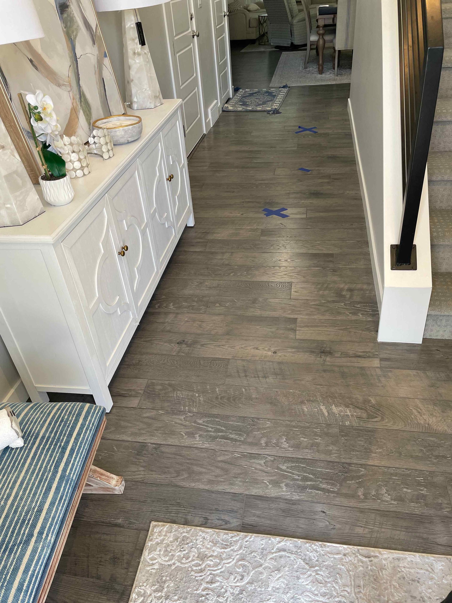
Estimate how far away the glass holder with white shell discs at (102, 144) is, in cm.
193.7
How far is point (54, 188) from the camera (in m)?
1.60
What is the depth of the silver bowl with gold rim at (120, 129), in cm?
213.3
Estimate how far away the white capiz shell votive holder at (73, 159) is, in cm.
177.9
